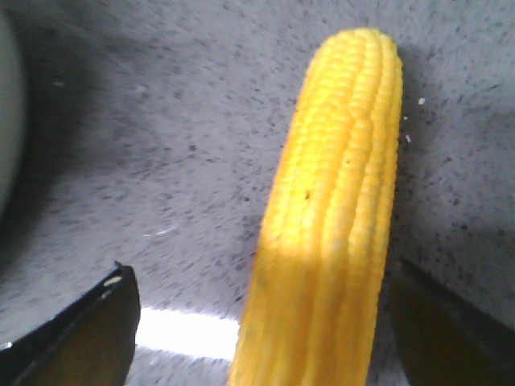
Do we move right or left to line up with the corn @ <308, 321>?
I'm going with right.

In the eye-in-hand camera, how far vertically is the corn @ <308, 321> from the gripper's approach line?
Shift 1.9 cm down to line up.

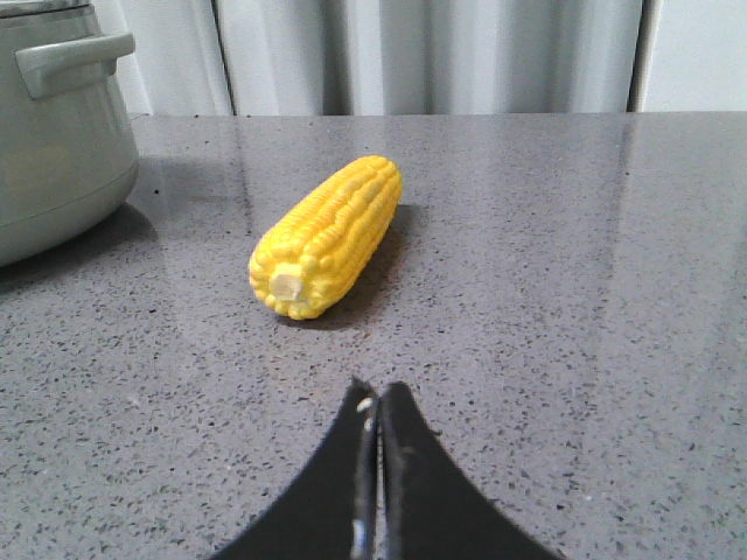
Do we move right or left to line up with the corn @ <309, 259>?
I'm going with left.

